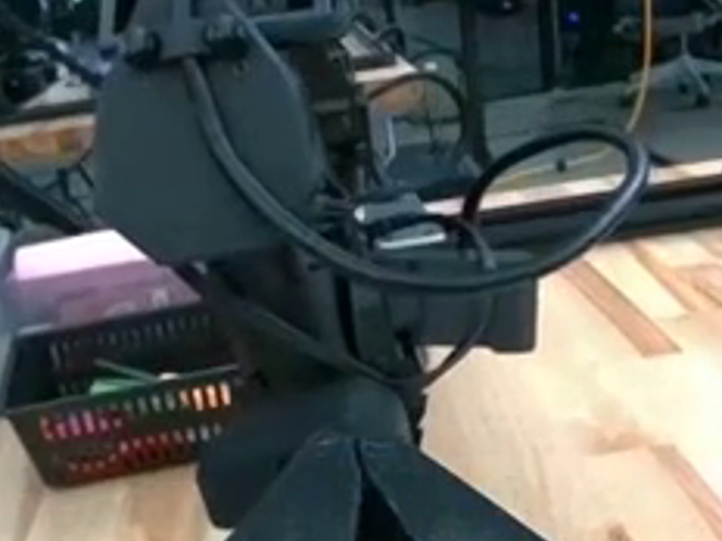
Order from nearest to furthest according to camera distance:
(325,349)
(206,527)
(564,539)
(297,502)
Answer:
(297,502), (325,349), (564,539), (206,527)

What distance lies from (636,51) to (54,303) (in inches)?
182.11

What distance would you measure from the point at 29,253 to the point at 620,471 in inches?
14.96

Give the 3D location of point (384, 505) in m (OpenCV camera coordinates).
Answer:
(0.002, 0.020, 0.087)

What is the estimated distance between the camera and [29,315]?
23.77 inches

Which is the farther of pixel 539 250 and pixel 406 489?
pixel 539 250

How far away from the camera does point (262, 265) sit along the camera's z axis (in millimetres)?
338

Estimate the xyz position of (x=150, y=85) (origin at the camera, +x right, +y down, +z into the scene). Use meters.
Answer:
(-0.056, -0.049, 0.269)

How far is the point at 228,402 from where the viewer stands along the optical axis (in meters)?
0.505

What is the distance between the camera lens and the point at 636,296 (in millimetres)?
662

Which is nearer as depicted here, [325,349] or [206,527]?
[325,349]

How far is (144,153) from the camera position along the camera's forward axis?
27.0 centimetres

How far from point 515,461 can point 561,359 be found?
117 mm

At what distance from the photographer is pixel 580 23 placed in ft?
15.964

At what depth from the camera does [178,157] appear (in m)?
0.272

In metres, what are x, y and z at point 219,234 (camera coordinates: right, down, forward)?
(-0.039, -0.010, 0.272)

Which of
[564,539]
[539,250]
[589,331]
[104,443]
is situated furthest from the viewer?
[539,250]

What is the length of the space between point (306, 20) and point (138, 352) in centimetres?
31.6

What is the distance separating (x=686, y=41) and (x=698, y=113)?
509 mm

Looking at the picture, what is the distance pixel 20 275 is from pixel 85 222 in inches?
4.55

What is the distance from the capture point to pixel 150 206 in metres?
0.271

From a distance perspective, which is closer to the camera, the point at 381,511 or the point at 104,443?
the point at 381,511

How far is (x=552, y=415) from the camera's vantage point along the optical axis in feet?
1.711
